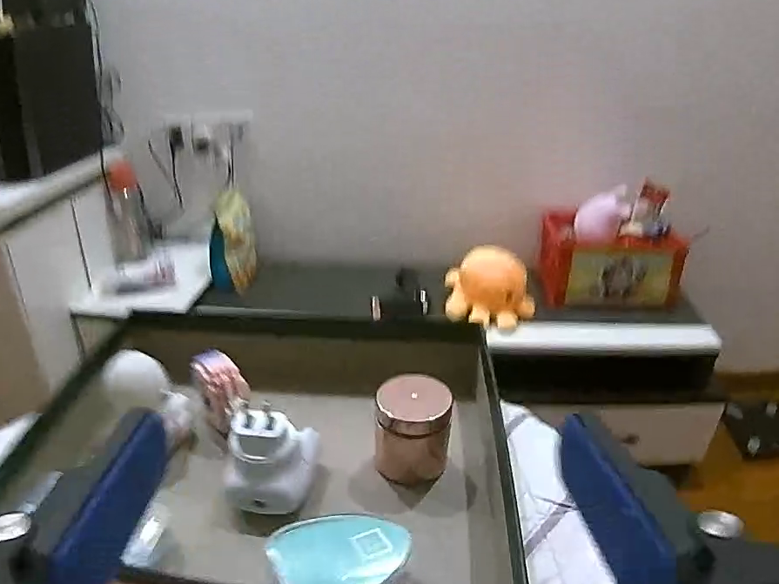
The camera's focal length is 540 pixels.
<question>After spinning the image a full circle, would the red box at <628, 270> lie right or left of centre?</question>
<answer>Right.</answer>
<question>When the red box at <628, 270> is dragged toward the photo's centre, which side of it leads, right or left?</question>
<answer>Left.</answer>
